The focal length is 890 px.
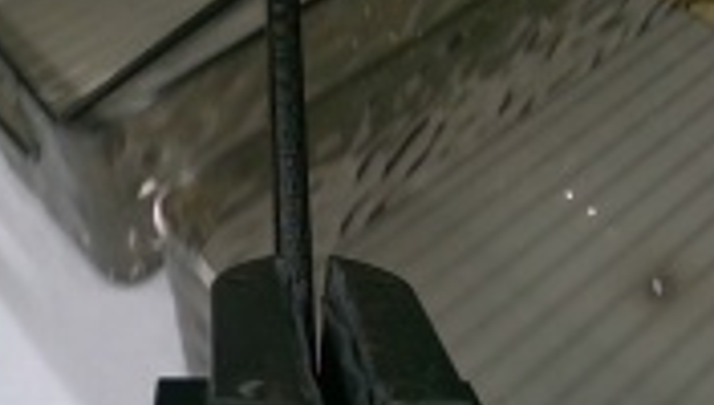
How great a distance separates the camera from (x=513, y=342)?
26.9 cm

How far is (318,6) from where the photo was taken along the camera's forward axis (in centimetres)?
24.7

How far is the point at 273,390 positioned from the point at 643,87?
0.292m

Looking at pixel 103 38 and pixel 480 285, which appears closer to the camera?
pixel 480 285

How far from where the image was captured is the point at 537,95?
0.325 meters

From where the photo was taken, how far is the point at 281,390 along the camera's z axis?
7.4 centimetres

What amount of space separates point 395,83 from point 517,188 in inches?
3.18

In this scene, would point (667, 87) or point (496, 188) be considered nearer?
point (496, 188)

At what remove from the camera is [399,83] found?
247 mm

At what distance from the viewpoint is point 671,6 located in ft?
1.199

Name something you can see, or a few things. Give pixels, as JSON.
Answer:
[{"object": "thin black chopstick", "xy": [281, 42]}]

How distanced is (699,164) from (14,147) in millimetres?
226

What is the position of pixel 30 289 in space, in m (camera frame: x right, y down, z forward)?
(-0.104, 0.028, 0.269)

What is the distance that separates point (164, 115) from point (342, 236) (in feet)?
0.267

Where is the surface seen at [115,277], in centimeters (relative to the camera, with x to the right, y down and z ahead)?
(-7.6, 2.4, 26.9)

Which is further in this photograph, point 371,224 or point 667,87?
point 667,87

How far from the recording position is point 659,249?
0.966 ft

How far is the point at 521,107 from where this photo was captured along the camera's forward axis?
0.321 meters
